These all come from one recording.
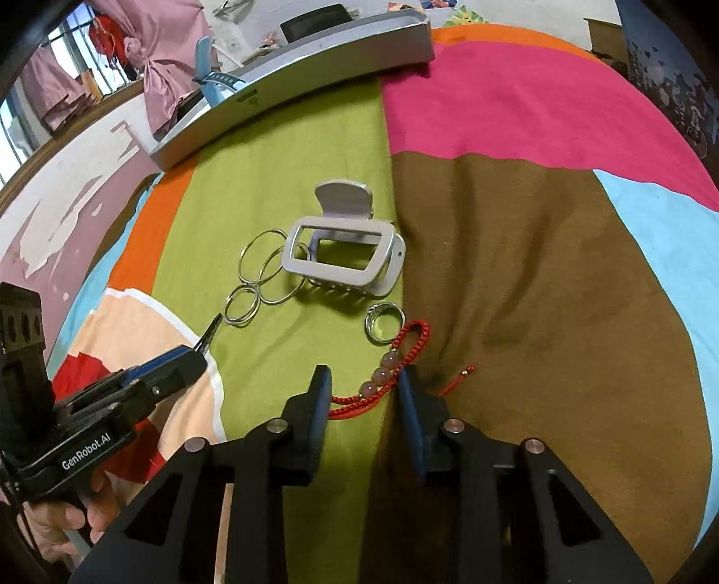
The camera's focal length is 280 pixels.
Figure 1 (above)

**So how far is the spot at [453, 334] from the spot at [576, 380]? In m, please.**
approx. 0.054 meters

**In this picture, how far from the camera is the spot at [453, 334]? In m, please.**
approx. 0.109 meters

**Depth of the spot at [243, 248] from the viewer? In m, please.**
approx. 0.187 meters

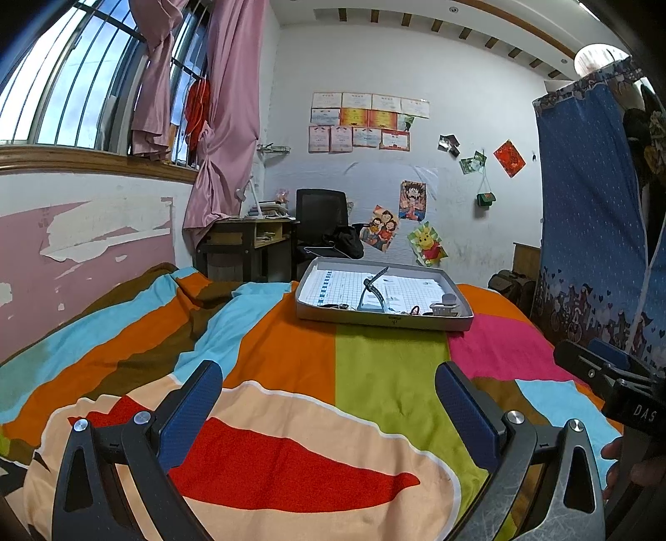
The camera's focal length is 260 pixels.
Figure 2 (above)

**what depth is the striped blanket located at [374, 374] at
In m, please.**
approx. 0.392 meters

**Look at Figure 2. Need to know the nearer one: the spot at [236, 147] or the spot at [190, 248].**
the spot at [190, 248]

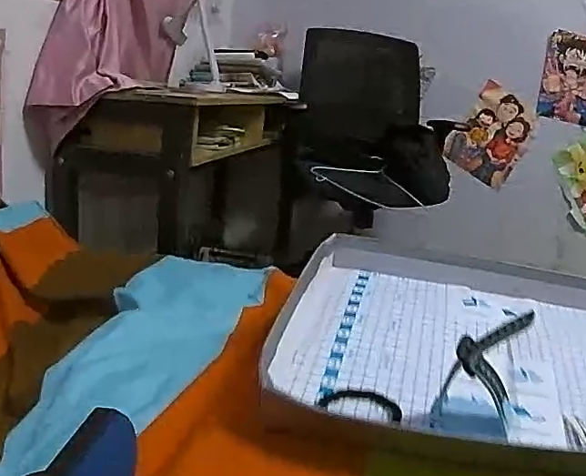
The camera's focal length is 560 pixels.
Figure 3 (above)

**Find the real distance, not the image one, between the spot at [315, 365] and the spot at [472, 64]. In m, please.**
approx. 1.914 meters

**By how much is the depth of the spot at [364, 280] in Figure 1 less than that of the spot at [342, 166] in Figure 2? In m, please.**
2.033 meters

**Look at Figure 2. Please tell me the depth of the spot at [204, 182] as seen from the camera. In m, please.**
approx. 1.224 meters

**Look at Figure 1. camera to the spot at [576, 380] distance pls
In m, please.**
approx. 0.073 meters

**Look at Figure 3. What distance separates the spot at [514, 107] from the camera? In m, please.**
approx. 2.028 meters

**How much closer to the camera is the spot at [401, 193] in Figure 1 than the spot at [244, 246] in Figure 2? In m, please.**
1.077 meters

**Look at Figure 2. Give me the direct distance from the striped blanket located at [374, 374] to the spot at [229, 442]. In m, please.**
approx. 0.244 meters

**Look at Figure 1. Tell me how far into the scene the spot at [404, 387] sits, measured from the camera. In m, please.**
approx. 0.098 meters

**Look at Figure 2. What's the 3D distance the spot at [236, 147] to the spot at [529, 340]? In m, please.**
approx. 1.862 meters

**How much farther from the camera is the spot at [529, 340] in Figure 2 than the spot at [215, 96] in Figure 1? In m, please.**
0.246 meters

